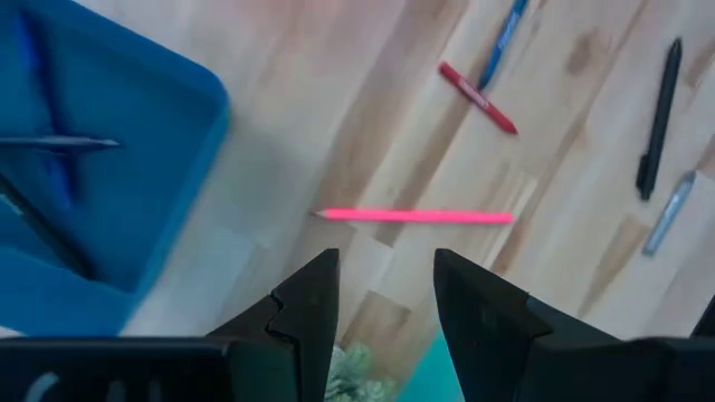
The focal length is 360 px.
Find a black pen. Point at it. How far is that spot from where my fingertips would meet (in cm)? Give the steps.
Where the fingertips would meet: at (393, 267), depth ≈ 11.0 cm
Black pen: at (651, 158), depth ≈ 32.7 cm
Ahead = object depth − fingertip depth = 32.7 − 11.0 = 21.7 cm
Right of the fingertips ≈ 25.6 cm
Down from the fingertips ≈ -6.1 cm
Total distance = √(ahead² + right² + down²) = √(21.7² + 25.6² + (-6.1)²) = 34.1 cm
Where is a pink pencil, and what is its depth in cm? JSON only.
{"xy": [336, 213], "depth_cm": 29.4}
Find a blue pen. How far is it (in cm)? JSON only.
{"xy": [507, 29], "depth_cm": 29.6}
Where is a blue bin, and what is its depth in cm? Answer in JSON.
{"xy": [142, 98], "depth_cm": 26.5}
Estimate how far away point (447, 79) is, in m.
0.297
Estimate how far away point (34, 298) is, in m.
0.265
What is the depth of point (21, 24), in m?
0.243
